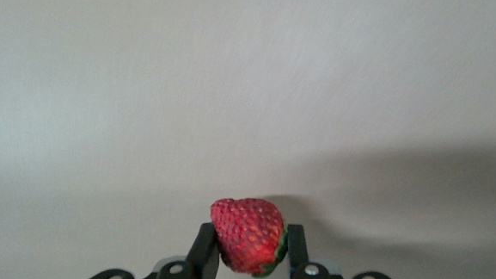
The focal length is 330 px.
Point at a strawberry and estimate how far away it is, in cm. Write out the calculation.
Location: (249, 235)
Edge pixels: (247, 198), (250, 274)
Apparent size = sqrt((250 - 247)**2 + (274 - 198)**2) = 76 px
Real size ~ 3.2 cm
Depth = focal length * real size / apparent size = 330 * 3.2 / 76 = 13.9 cm
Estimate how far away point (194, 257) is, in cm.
12.9
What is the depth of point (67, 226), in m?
0.226
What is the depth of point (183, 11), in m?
0.190
